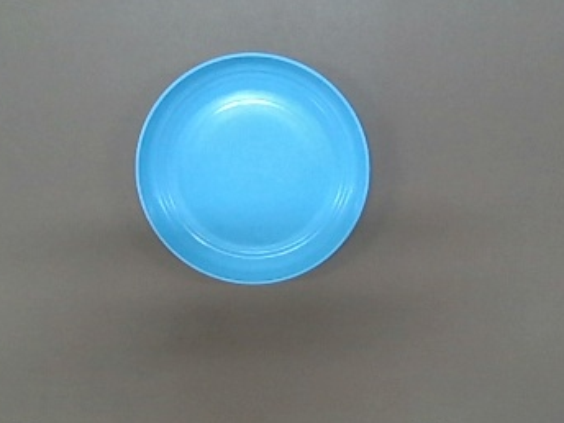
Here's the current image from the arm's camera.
From the image, the width of the blue plate near (x=251, y=151) is estimated at 195 mm.
The blue plate near (x=251, y=151) lies at roughly 549 mm from the camera.
